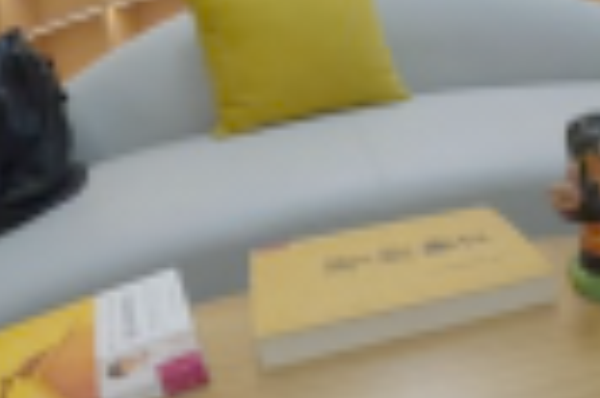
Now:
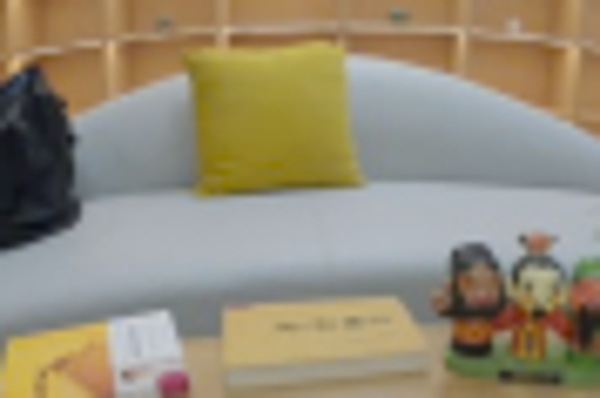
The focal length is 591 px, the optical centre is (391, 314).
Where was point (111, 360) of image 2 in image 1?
[95, 351]
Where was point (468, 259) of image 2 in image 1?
[594, 135]
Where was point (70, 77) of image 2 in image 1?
[70, 49]
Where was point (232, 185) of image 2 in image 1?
[256, 119]
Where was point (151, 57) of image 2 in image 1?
[156, 15]
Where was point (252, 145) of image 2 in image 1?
[273, 70]
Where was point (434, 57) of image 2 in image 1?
out of view
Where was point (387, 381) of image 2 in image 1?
[500, 325]
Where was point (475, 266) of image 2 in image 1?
out of view
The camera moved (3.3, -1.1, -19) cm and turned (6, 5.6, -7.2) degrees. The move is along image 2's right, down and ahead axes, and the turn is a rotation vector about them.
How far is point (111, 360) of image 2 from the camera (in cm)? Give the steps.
Match in image 1: (95, 351)
Lens distortion: too large to triangulate
Depth ≈ 54.0 cm
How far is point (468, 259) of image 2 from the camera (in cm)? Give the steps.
Match in image 1: (594, 135)
Lens distortion: too large to triangulate
Depth ≈ 56.9 cm
